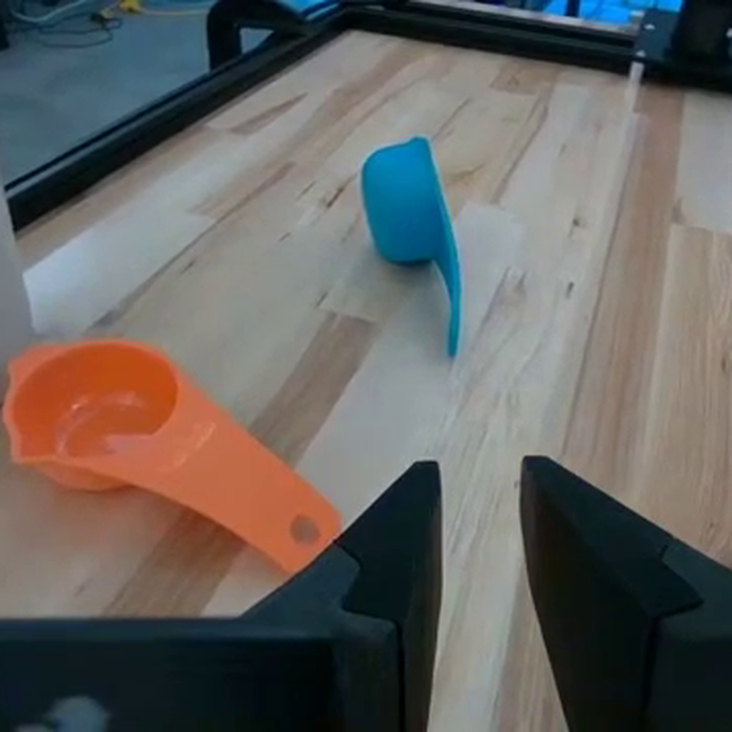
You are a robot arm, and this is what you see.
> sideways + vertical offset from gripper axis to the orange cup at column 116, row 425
5.2 inches left, 2.1 inches down
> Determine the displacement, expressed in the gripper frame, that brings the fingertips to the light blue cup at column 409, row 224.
0.6 inches left, 0.4 inches up, 10.0 inches forward
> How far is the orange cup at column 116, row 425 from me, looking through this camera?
10.3 inches
